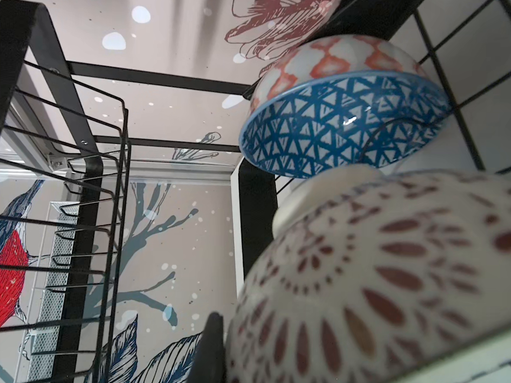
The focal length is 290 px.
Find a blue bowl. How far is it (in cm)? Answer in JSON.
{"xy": [310, 130], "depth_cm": 23.1}
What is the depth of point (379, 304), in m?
0.048
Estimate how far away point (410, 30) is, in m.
0.178
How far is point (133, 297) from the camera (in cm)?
61.7
